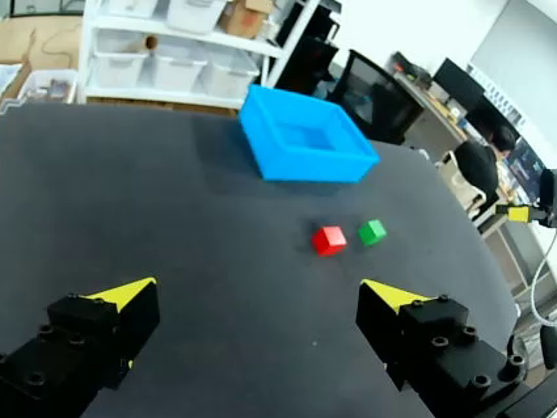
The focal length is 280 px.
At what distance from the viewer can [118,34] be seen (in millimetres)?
1085

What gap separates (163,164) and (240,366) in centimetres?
26.9

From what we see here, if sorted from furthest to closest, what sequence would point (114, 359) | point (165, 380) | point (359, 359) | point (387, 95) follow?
point (387, 95), point (359, 359), point (165, 380), point (114, 359)

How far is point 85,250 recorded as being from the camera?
9.08 inches

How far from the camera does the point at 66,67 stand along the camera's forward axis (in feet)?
4.34

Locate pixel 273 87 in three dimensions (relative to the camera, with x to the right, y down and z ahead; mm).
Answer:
(-26, -769, 1631)

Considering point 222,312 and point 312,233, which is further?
point 312,233

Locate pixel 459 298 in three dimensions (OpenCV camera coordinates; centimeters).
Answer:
(39.2, 20.1, 48.4)

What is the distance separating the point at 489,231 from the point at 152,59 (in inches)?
118.70

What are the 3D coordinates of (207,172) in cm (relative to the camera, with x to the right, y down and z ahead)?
(-10.0, -5.1, 37.8)

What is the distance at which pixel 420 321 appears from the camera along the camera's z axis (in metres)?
0.07

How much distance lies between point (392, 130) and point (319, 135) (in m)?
0.79

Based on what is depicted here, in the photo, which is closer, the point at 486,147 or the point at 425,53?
the point at 486,147

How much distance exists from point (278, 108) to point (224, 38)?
39.90 inches

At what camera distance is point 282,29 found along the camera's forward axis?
1.60 meters

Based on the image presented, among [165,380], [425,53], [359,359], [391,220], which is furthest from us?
[425,53]

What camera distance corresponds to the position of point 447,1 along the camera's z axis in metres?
1.89

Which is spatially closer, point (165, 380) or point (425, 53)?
point (165, 380)

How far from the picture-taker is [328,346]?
0.983ft

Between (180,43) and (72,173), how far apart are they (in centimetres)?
140.2

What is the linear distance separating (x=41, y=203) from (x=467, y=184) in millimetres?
2032

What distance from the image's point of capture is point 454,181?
161.5 centimetres

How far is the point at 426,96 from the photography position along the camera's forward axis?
237.8 cm
